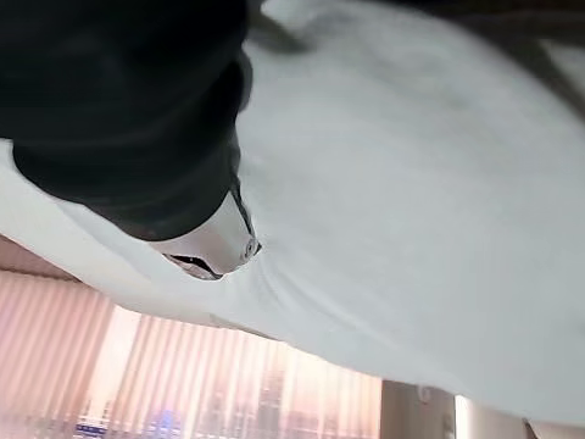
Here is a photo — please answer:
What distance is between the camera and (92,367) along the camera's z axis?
1.87 meters

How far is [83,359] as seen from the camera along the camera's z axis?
1873 millimetres

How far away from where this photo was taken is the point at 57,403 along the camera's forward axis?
5.841 ft

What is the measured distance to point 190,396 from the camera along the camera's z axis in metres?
1.92
